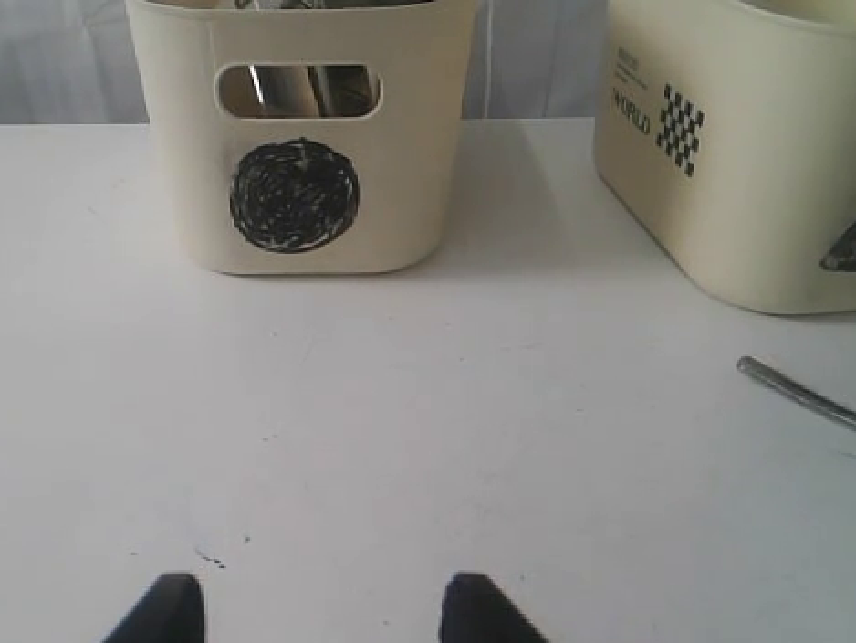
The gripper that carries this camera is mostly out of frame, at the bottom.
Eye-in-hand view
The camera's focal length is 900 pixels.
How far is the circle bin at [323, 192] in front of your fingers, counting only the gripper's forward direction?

approx. 0.365 metres

